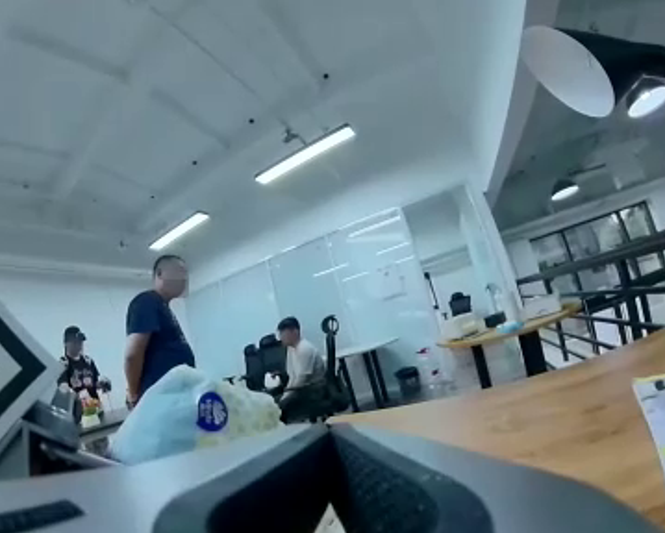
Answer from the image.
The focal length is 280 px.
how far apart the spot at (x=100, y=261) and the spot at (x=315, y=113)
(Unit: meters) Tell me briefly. 4.12 m or so.
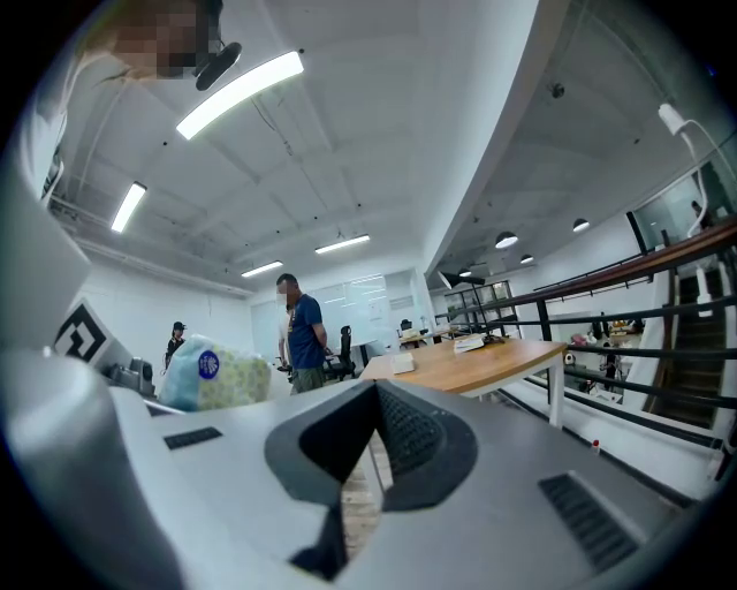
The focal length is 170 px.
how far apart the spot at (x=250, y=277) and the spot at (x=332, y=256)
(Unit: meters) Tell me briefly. 3.08 m or so.
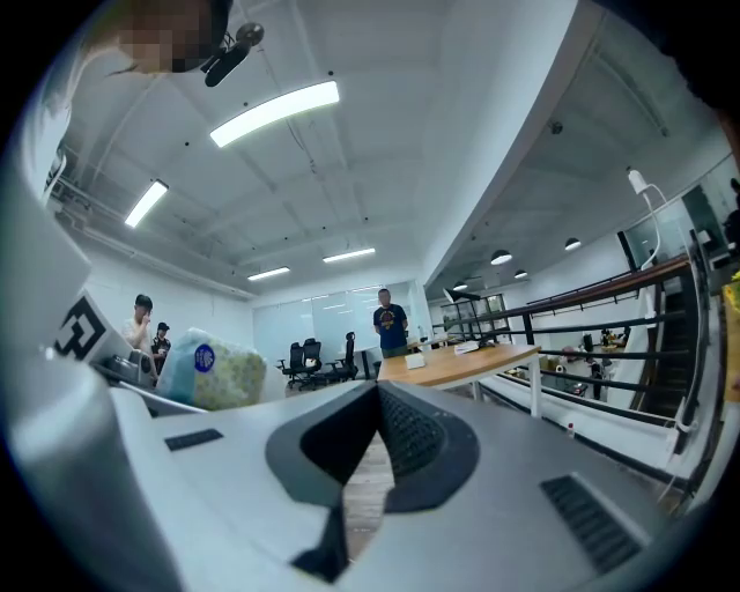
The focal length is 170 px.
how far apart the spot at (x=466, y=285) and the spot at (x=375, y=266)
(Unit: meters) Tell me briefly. 3.82 m or so.
